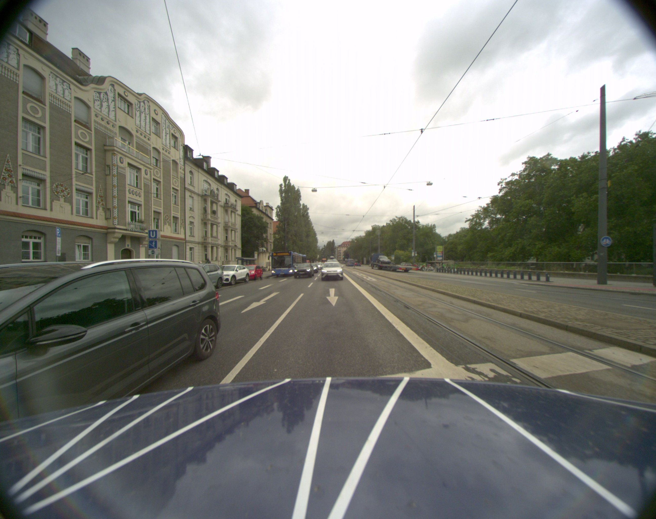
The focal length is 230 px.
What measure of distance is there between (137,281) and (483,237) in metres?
70.0

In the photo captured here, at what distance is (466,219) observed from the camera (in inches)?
2507

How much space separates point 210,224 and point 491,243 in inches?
2465

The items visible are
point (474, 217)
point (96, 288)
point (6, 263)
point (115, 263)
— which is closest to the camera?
point (96, 288)

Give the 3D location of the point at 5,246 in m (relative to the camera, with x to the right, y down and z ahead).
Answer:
(-20.27, -0.95, 14.45)

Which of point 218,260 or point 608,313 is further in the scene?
point 218,260

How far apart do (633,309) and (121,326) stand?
41.0ft

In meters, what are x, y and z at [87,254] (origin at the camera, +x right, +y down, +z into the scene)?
(-20.90, -0.66, 19.88)

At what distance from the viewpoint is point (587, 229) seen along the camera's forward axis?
34.9 meters

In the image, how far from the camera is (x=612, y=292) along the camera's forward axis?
10879mm

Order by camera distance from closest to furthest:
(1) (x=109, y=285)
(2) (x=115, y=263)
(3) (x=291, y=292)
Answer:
(1) (x=109, y=285)
(3) (x=291, y=292)
(2) (x=115, y=263)

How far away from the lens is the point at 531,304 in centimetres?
702

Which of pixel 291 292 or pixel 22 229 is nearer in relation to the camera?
pixel 291 292

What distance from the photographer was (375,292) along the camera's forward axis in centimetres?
1126

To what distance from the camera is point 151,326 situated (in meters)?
2.67

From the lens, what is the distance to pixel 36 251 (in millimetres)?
17711

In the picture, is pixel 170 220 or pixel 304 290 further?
pixel 170 220

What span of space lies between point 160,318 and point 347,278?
16994 mm

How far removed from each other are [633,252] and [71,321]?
177ft

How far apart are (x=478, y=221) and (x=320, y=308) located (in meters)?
66.8

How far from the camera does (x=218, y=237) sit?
39.5 metres

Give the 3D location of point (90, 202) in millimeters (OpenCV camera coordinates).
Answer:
(-20435, -5093, 19728)

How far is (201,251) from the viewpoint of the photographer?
36351 mm
